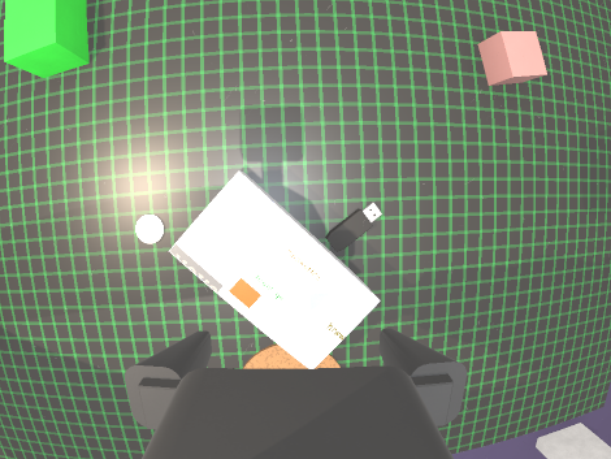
Seen from the camera, of the block seen at <46, 25> and the coin seen at <150, 229> the further one is the coin.
Of the plug seen at <352, 226> and the box seen at <274, 272>, the one farther from the camera is the plug.
Of the spot at pixel <44, 148> and the spot at pixel <493, 301>, the one sitting further away is the spot at pixel <493, 301>.
From the viewpoint of this photo, the spot at pixel <592, 246> is 35.4 cm away.
A string stretched from the box seen at <274, 272> to the coin seen at <150, 229> would measure 12.2 cm.
